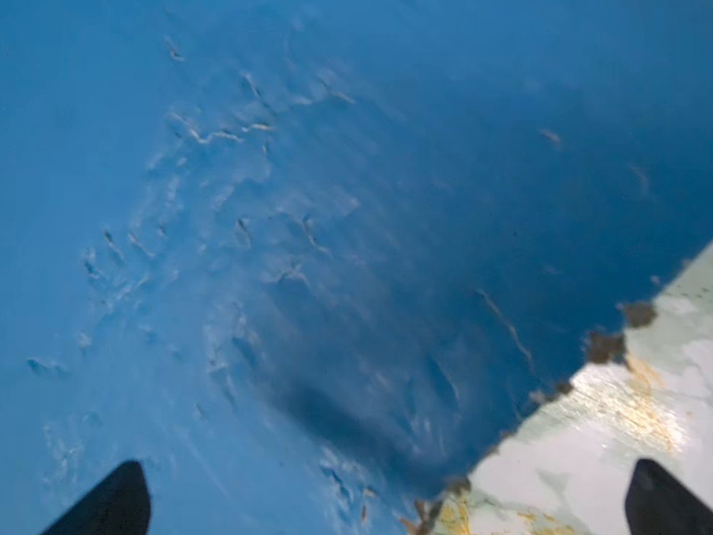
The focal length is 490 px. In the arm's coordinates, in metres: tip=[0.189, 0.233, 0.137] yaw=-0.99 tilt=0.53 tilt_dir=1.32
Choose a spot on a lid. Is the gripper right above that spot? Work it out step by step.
Lid: pixel (176, 80)
Going straight down, the gripper lands at: (391, 466)
Error right in the image ≈ -0.054 m
Error up in the image ≈ 0.076 m
Image right, in the arm's axes = (cos(yaw), sin(yaw)) = (cos(-0.99), sin(-0.99)) = (0.549, -0.836)
Image up, in the arm's axes = (-sin(yaw), cos(yaw)) = (0.836, 0.549)
Move = error right × image right + error up × image up = -0.054 × (0.549, -0.836) + 0.076 × (0.836, 0.549) = (0.034, 0.087) m
Goal = tip + move = (0.189, 0.233) + (0.034, 0.087) = (0.223, 0.320) m
Length of the move = √(0.034² + 0.087²) = 0.093 m
Lined up (within 0.02 m)? 0.093 ≥ 0.02, so no
